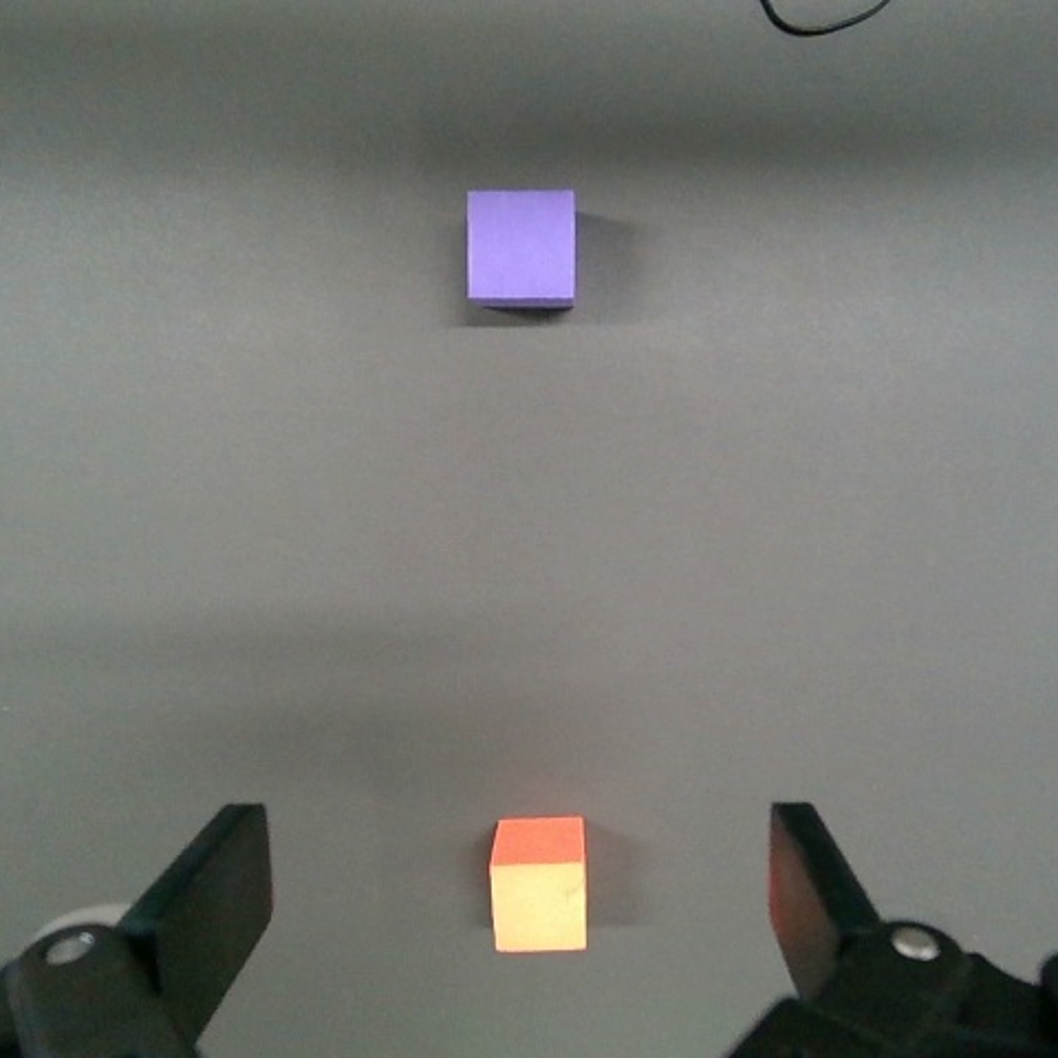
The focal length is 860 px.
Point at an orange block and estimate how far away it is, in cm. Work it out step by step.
Location: (538, 882)
Edges: (490, 884), (587, 884)
Span in pixels = 587 - 490 = 97 px
True span: about 6.2 cm
Distance = focal length * true span / span in pixels = 860 * 6.2 / 97 = 55.0 cm
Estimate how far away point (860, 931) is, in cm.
11.2
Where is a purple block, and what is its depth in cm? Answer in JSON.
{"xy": [521, 245], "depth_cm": 48.8}
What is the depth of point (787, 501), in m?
0.564
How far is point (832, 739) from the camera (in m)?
0.589
